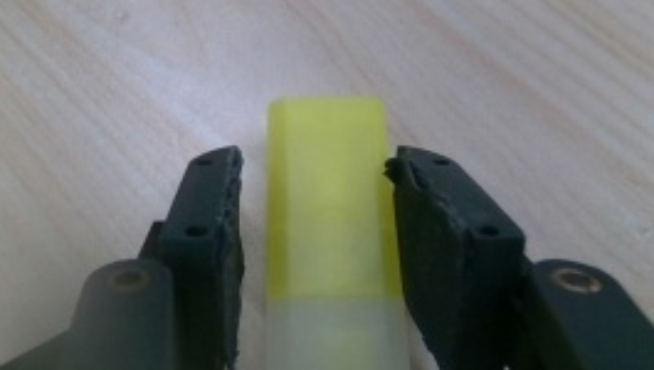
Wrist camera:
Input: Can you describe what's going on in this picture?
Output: A dark two-jaw gripper is open around a smooth, slightly see-through object that is yellow at the far end and whitish at the near end. It lies on a light surface with a wood grain, and no other loose objects are in view.
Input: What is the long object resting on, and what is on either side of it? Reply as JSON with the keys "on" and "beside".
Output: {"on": "pale wood-grain surface", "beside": "two dark gripper jaws"}
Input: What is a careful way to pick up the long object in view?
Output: Close on its long sides gently and evenly, then lift it straight up.
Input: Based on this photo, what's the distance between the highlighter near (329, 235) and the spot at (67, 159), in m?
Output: ~0.067 m
